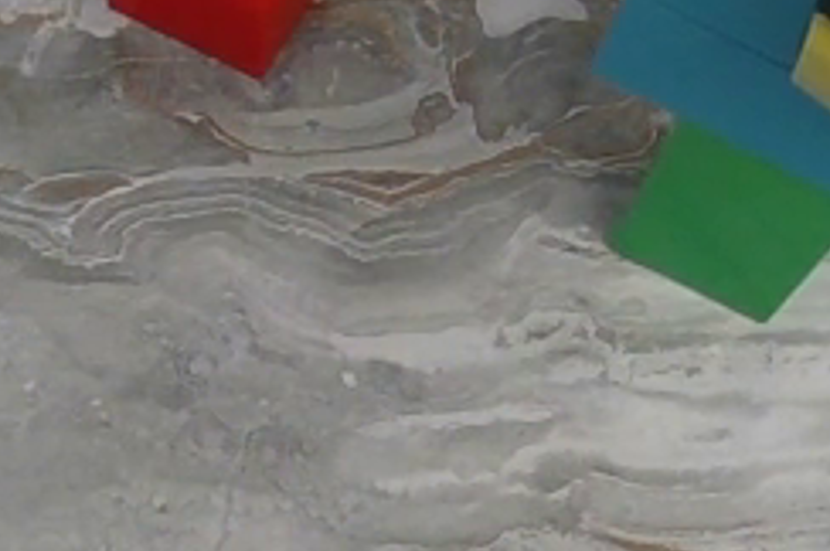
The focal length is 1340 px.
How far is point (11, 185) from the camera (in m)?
0.23
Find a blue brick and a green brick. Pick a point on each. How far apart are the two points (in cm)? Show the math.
Blue brick: pixel (716, 83), depth ≈ 18.7 cm
Green brick: pixel (722, 222), depth ≈ 21.9 cm
Gap in the image plane ≈ 1.6 cm
Depth gap = 21.9 − 18.7 = 3.2 cm
Distance = √(gap in the image plane² + depth gap²) = √(1.6² + 3.2²) = 3.6 cm
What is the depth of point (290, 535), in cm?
21.1
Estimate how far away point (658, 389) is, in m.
0.23
